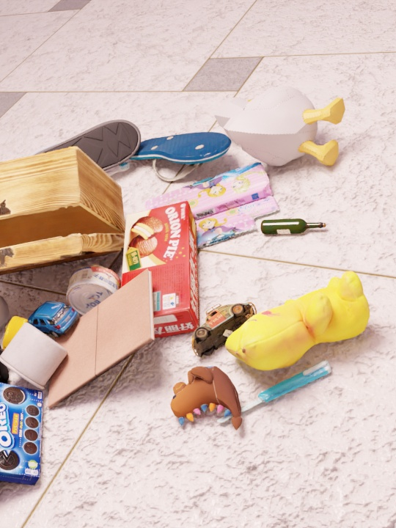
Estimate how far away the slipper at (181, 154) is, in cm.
133.8
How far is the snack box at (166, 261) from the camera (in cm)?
108.6
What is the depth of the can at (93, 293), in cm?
108.9
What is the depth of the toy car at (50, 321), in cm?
109.0
